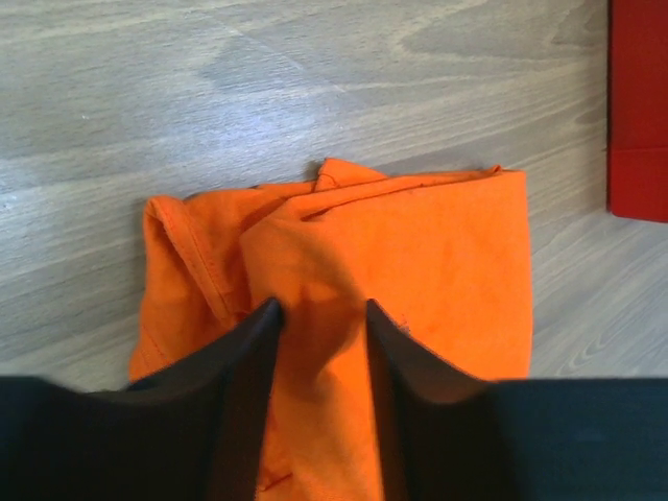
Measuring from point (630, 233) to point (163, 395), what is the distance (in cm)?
44.2

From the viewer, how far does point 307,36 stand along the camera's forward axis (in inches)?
7.28

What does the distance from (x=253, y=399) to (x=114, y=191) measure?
104 millimetres

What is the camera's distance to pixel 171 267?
0.161 m

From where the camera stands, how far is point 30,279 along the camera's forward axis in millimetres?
147

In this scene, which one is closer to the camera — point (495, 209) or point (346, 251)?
point (346, 251)

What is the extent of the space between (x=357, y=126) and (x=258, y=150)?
5.5 centimetres

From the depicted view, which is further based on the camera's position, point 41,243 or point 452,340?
point 452,340

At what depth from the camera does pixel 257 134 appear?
18.1 cm

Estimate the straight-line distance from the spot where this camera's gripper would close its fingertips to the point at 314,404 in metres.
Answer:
0.041

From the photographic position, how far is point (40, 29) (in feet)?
0.447

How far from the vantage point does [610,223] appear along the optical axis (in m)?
0.358

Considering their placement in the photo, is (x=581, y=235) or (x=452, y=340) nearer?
(x=452, y=340)

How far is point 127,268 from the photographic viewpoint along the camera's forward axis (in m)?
0.163

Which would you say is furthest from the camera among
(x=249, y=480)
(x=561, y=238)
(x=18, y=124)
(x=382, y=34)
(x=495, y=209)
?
(x=561, y=238)

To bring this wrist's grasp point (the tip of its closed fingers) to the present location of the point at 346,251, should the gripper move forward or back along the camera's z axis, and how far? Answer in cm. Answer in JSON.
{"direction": "forward", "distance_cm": 2.0}

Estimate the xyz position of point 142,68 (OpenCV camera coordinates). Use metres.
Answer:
(-0.074, -0.071, 0.153)

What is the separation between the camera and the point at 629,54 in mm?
299

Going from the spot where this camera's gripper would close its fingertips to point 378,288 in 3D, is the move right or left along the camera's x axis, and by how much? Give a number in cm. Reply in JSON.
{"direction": "right", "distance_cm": 2.6}

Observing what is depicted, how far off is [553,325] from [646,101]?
18.2 centimetres

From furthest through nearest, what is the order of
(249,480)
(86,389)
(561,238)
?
(561,238), (86,389), (249,480)

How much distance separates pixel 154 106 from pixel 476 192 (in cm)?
15.9

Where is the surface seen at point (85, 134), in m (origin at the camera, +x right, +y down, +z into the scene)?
(-0.092, -0.044, 0.148)

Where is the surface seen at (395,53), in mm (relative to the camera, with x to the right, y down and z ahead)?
(30, -105, 211)

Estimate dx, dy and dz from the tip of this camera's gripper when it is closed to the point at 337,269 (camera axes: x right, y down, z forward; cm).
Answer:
(0.7, -1.3, 0.8)

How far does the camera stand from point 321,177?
19.4 cm

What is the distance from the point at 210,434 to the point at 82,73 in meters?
0.140
